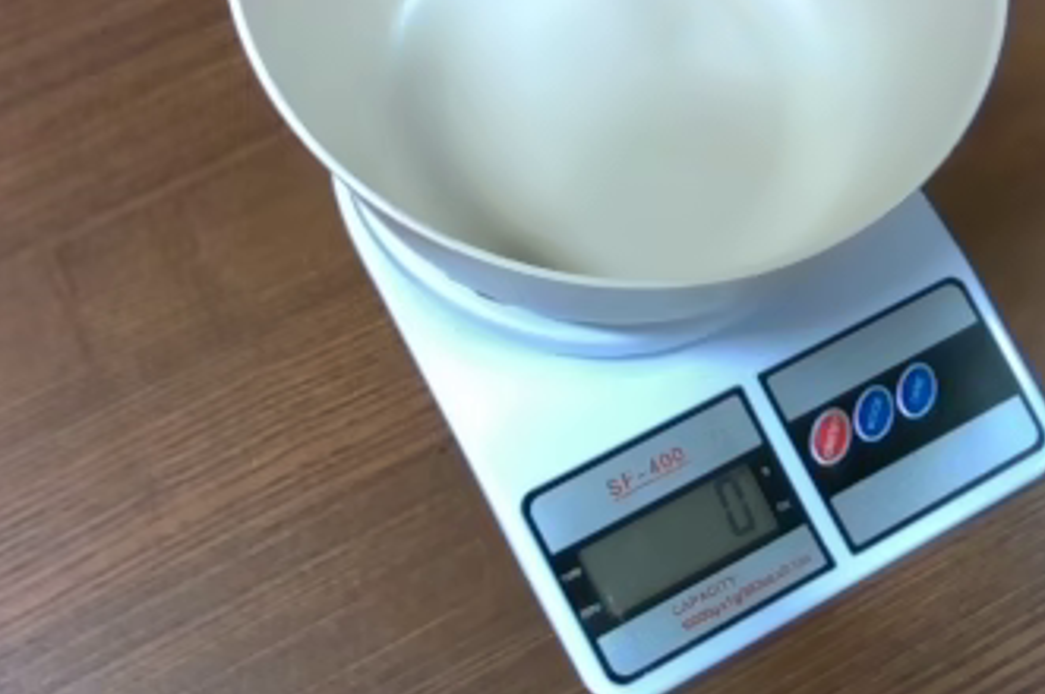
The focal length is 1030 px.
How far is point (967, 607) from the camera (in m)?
0.29
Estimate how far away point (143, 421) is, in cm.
28.4
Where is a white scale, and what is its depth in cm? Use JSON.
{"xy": [730, 458], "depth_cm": 27.5}
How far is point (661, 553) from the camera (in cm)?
26.9
